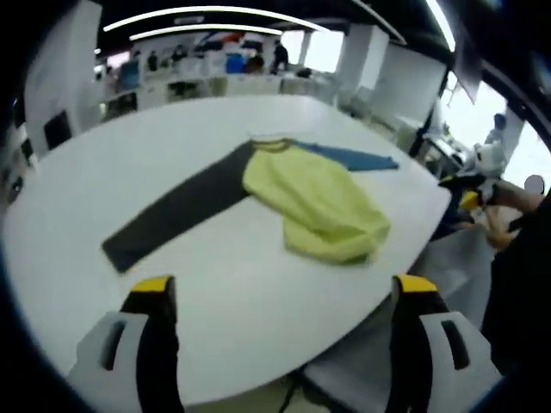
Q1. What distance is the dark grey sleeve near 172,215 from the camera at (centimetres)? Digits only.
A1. 29.5

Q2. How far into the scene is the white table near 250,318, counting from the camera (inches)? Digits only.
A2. 8.1

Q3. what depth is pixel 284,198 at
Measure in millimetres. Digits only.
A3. 363

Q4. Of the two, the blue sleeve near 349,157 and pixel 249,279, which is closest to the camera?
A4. pixel 249,279

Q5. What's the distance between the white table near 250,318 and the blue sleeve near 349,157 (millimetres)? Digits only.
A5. 552

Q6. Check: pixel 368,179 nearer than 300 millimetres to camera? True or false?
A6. false

